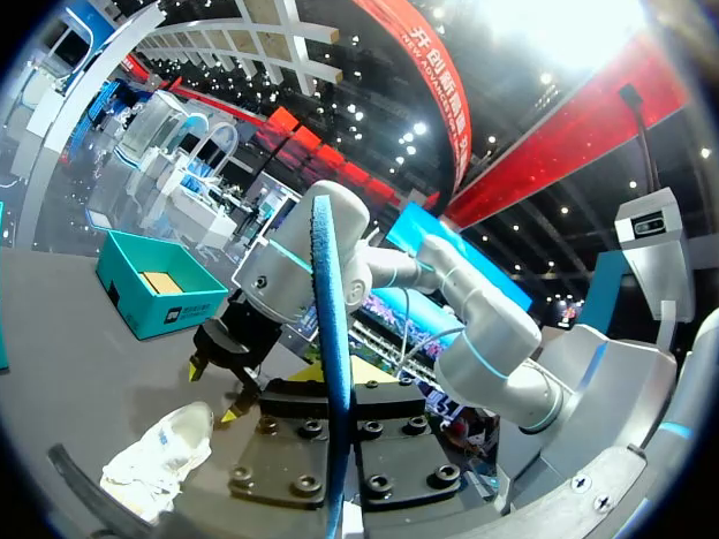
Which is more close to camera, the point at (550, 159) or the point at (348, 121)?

Pretty sure it's the point at (550, 159).

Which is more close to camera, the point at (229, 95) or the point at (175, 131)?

Pretty sure it's the point at (175, 131).

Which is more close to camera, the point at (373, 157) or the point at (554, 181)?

Pretty sure it's the point at (554, 181).

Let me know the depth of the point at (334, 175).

Somewhere near 654 cm.

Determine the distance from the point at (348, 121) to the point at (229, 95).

469 cm

